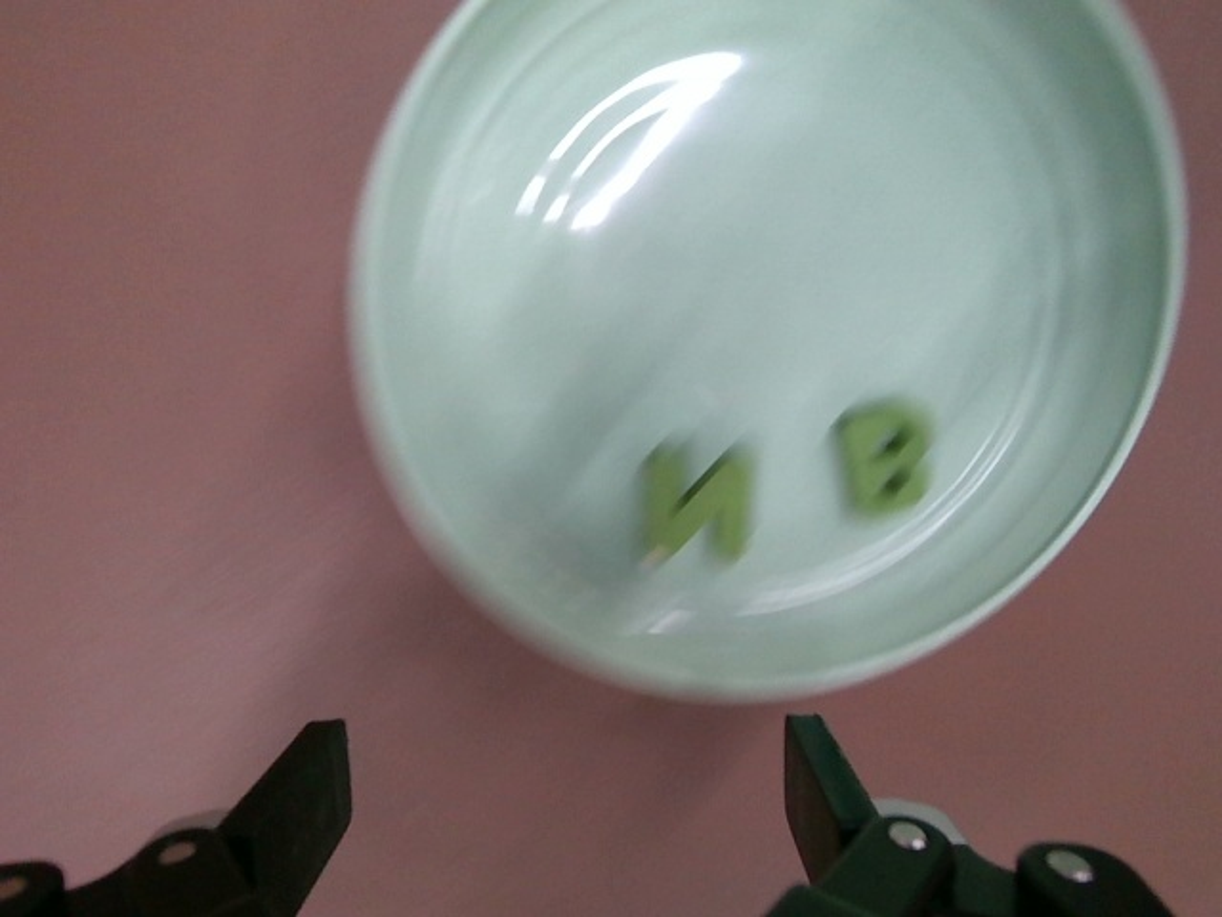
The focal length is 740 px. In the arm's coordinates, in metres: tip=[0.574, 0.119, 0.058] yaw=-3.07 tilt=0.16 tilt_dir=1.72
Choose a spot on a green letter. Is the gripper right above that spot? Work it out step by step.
Green letter: pixel (718, 497)
Going straight down, the gripper lands at: (571, 651)
Offset right in the picture ≈ 0.042 m
Offset up in the picture ≈ 0.035 m
Picture right, in the arm's axes = (cos(yaw), sin(yaw)) = (cos(-3.07), sin(-3.07)) = (-0.997, -0.072)
Picture up, in the arm's axes = (-sin(yaw), cos(yaw)) = (0.072, -0.997)
Move = offset right × picture right + offset up × picture up = 0.042 × (-0.997, -0.072) + 0.035 × (0.072, -0.997) = (-0.039, -0.038) m
Target = tip + move = (0.574, 0.119) + (-0.039, -0.038) = (0.535, 0.081) m
Length of the move = √((-0.039)² + (-0.038)²) = 0.054 m
Lined up (within 0.02 m)? 0.054 ≥ 0.02, so no
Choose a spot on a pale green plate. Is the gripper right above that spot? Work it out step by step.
Pale green plate: pixel (701, 230)
Going straight down, the gripper lands at: (571, 651)
Offset right in the picture ≈ 0.036 m
Offset up in the picture ≈ 0.107 m
Picture right, in the arm's axes = (cos(yaw), sin(yaw)) = (cos(-3.07), sin(-3.07)) = (-0.997, -0.072)
Picture up, in the arm's axes = (-sin(yaw), cos(yaw)) = (0.072, -0.997)
Move = offset right × picture right + offset up × picture up = 0.036 × (-0.997, -0.072) + 0.107 × (0.072, -0.997) = (-0.028, -0.109) m
Target = tip + move = (0.574, 0.119) + (-0.028, -0.109) = (0.546, 0.010) m
Length of the move = √((-0.028)² + (-0.109)²) = 0.113 m
Lined up (within 0.02 m)? 0.113 ≥ 0.02, so no
